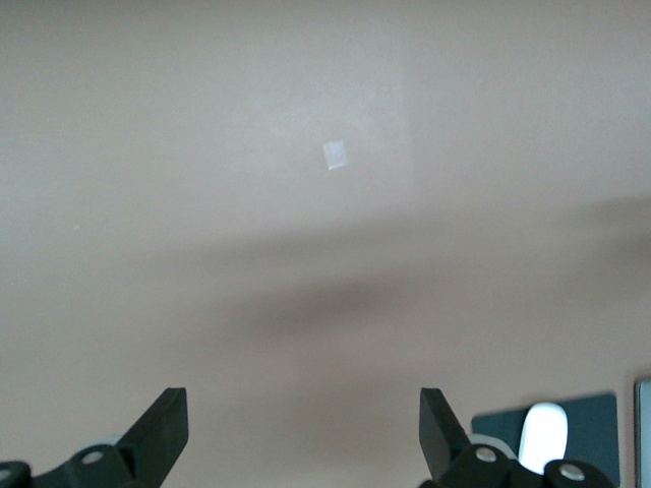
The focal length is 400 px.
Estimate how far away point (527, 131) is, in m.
0.473
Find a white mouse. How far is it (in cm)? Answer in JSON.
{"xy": [544, 432], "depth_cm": 53.6}
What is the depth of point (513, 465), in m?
0.101
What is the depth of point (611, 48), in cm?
45.7
